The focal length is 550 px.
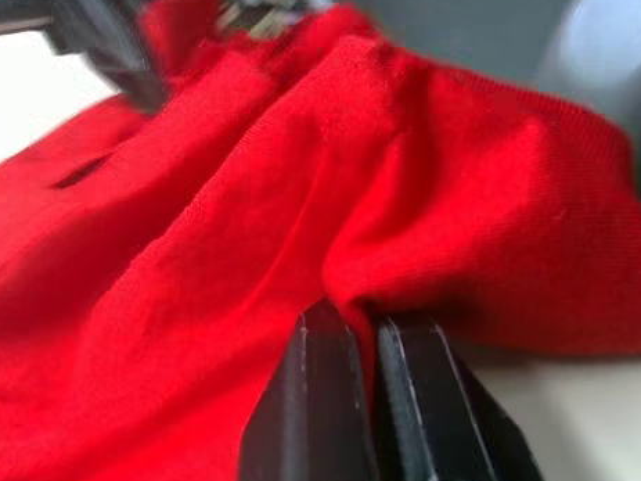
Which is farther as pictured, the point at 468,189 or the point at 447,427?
the point at 468,189

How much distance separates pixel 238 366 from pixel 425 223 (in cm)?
4.2

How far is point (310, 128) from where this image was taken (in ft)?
0.321

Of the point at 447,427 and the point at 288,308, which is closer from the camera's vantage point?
the point at 447,427

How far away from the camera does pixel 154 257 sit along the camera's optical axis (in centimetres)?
10.4

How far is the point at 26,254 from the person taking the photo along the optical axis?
0.396ft

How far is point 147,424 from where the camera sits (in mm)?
99

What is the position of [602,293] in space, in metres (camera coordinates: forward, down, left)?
(0.089, 0.009, -0.045)

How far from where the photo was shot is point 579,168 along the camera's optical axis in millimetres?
88

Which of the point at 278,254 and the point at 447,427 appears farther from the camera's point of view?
the point at 278,254

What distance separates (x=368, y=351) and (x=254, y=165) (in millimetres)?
43

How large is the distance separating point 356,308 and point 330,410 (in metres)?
0.022

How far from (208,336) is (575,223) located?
66 mm

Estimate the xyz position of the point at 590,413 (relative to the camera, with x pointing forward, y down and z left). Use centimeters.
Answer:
(9.1, 2.9, -4.5)

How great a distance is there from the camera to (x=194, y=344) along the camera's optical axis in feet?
0.335

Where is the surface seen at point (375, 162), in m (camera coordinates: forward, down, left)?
(0.094, -0.013, -0.009)

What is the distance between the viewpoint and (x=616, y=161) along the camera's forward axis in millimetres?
93

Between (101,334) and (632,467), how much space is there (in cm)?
9.8

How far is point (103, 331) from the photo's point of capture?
0.354ft

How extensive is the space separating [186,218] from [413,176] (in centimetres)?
4.3

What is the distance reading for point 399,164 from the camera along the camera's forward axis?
0.092 meters
